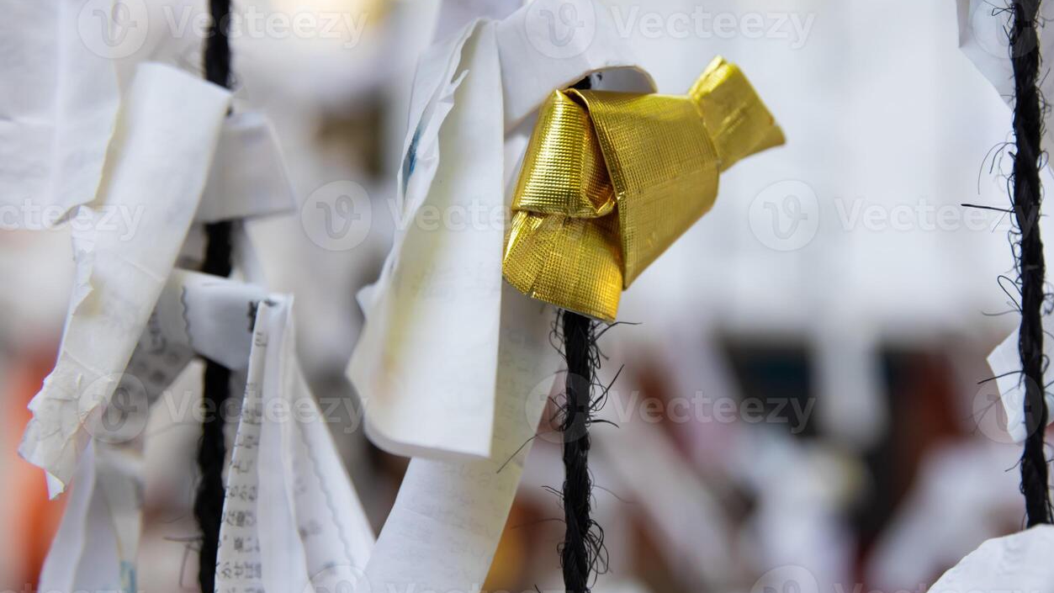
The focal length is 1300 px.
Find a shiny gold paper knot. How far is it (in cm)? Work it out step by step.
Pixel: (623, 182)
Opposite edges: (507, 279), (744, 79)
Apparent span = √((744 - 507)² + (279 - 79)²) = 310 px
True span ≈ 4.5 cm
Depth = focal length × true span / apparent span = 1300 × 4.5 / 310 = 18.9 cm
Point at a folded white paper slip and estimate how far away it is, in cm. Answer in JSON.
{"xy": [466, 219], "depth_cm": 18.8}
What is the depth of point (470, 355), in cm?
17.9
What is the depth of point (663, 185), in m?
0.19
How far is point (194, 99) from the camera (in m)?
0.21
